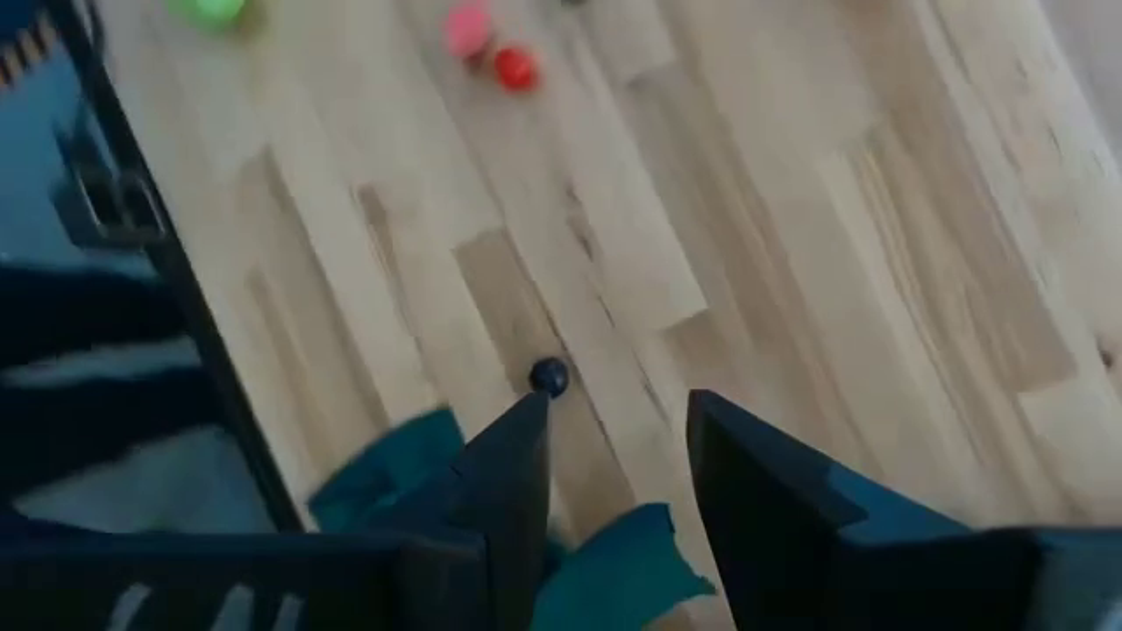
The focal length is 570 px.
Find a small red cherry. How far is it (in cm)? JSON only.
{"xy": [516, 63], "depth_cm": 34.3}
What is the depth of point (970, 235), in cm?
30.7
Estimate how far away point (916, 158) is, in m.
0.310
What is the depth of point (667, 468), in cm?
34.4
